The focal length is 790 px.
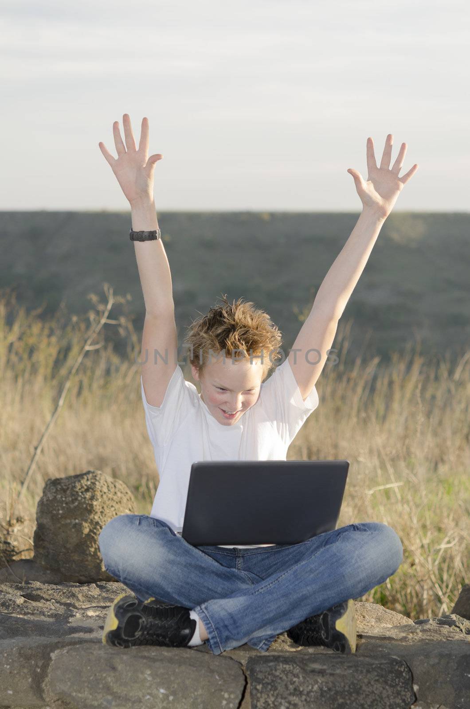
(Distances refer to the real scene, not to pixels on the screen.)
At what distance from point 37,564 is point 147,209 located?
1.75 m

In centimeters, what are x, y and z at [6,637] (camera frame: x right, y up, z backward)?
(-74, -92, -257)

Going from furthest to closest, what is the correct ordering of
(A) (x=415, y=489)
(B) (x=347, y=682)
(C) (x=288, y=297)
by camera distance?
(C) (x=288, y=297)
(A) (x=415, y=489)
(B) (x=347, y=682)

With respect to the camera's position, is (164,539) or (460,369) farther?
(460,369)

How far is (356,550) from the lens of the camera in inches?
95.7

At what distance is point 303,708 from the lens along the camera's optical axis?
90.7 inches

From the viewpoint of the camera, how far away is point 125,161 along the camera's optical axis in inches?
105

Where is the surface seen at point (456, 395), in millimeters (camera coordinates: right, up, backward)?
(1683, -308, -5988)

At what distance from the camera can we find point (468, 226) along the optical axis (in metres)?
33.8

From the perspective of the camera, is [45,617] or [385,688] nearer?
[385,688]

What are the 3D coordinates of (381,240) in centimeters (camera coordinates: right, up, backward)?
(566, 441, -3048)

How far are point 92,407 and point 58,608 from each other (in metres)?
3.73

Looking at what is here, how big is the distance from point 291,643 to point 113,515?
109 cm

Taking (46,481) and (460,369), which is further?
(460,369)

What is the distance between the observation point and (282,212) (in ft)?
117

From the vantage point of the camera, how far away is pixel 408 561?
3.78 meters

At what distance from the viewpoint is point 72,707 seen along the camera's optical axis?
2430 millimetres

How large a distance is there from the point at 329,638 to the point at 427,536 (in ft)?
4.87

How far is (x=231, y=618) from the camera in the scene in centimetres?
239

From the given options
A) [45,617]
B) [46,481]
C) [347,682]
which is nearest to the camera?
[347,682]

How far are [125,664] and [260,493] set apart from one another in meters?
0.64

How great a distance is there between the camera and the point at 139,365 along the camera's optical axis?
6.69m

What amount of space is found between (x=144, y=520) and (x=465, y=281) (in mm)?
26650
